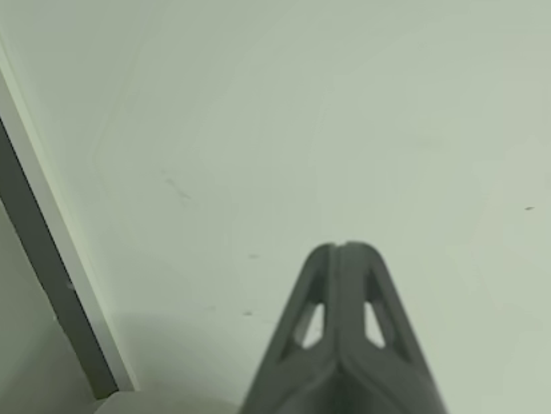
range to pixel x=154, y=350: 0.81 metres
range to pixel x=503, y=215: 0.65 metres
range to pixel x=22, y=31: 0.63 metres
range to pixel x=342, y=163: 0.65 metres
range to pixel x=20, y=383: 0.78 metres
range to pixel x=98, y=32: 0.62 metres
